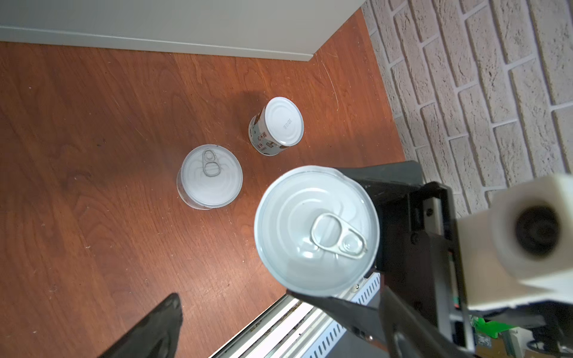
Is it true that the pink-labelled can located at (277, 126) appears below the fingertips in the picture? No.
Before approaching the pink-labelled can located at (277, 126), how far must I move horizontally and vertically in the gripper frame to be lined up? Shift 2 millimetres to the left and 26 millimetres up.
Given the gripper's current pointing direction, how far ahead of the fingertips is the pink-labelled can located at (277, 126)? Close to 261 millimetres.
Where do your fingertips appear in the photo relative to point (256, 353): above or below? The fingertips appear above point (256, 353) in the photo.
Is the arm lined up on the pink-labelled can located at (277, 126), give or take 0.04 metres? Yes.
